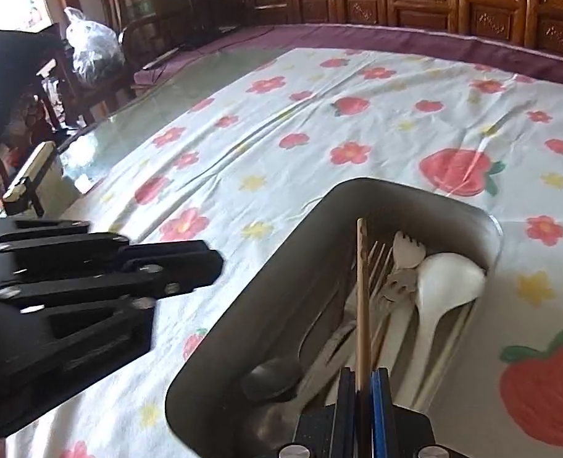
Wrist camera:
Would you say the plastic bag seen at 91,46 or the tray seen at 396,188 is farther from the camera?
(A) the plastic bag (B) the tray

A

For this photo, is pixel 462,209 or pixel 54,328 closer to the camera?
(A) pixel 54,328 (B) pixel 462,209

A

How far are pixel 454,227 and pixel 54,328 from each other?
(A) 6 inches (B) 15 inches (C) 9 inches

C

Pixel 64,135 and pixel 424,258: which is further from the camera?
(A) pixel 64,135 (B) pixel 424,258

A

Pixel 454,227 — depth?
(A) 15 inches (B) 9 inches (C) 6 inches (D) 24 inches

B

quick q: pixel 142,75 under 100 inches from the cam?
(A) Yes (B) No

A

